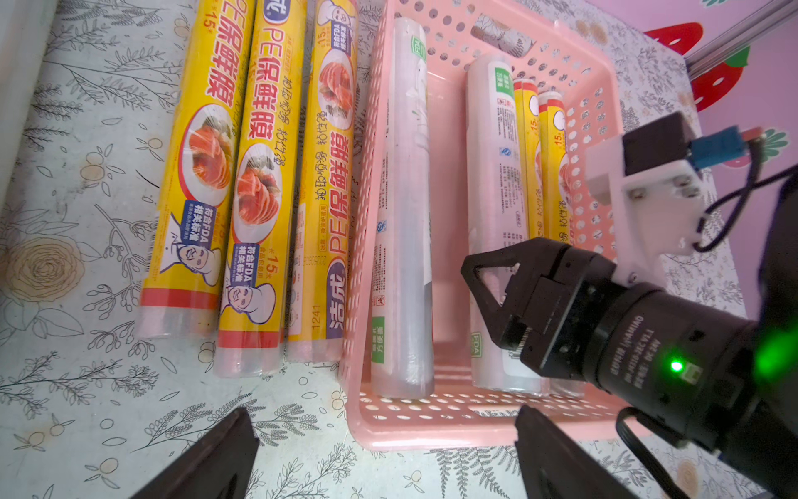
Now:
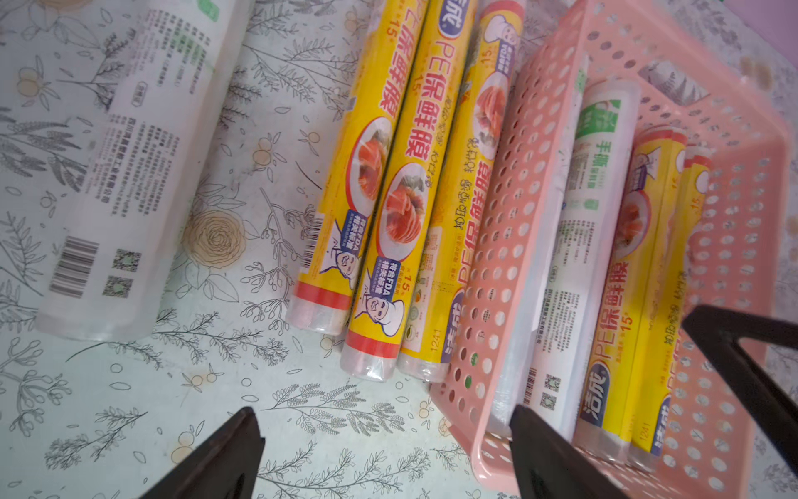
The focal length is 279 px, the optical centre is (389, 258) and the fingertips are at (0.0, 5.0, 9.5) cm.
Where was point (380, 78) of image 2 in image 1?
[203, 67]
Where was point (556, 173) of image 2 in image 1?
[414, 131]
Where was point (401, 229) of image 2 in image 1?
[255, 210]
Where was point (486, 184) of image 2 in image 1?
[346, 154]
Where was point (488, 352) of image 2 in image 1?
[365, 313]
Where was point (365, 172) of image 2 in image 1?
[201, 160]
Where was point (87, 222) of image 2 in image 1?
out of view
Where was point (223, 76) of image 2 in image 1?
[14, 91]
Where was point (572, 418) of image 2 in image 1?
[501, 366]
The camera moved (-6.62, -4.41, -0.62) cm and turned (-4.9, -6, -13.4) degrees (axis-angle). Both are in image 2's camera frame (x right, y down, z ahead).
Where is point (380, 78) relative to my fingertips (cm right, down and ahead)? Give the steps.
Match in image 1: (203, 67)
Lens distortion: small
Without the rotation = (203, 67) rotated by (4.9, 6, 13.4) degrees = (283, 6)
Disparity in x = 283 − 380 = -97 px
Pixels from centre = 283 − 389 = -106 px
Depth = (focal length × move right − pixels from centre × move ahead) ÷ disparity = (279 × (-6.62) − (-106) × (-0.62)) ÷ (-97) = (-1846.98 − 65.72) ÷ (-97) = -1912.7 ÷ (-97) = 19.7 cm
Right of the camera ≈ -0.7 cm
Down from the camera ≈ -11.8 cm
From the fingertips = (right, down, depth) − fingertips = (-0.7, -11.8, 19.7) − (0.0, 5.0, 9.5) = (-0.7, -16.8, 10.2) cm
Between the fingers? no
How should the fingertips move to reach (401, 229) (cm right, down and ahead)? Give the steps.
Match in image 1: (255, 210)
Lens distortion: small
Without the rotation = (255, 210) rotated by (4.9, 6, 13.4) degrees = (304, 162)
Disparity in x = 304 − 401 = -97 px
Pixels from centre = 304 − 389 = -85 px
Depth = (focal length × move right − pixels from centre × move ahead) ÷ disparity = (279 × (-6.62) − (-85) × (-0.62)) ÷ (-97) = (-1846.98 − 52.7) ÷ (-97) = -1899.68 ÷ (-97) = 19.6 cm
Right of the camera = (x − centre x) × depth ÷ focal length = (401 − 389) × 19.6 ÷ 279 = 0.8 cm
Down from the camera = (y − centre y) × depth ÷ focal length = (229 − 258) × 19.6 ÷ 279 = -2.0 cm
From the fingertips = (right, down, depth) − fingertips = (0.8, -2.0, 19.6) − (0.0, 5.0, 9.5) = (0.8, -7.0, 10.1) cm
Between the fingers? no
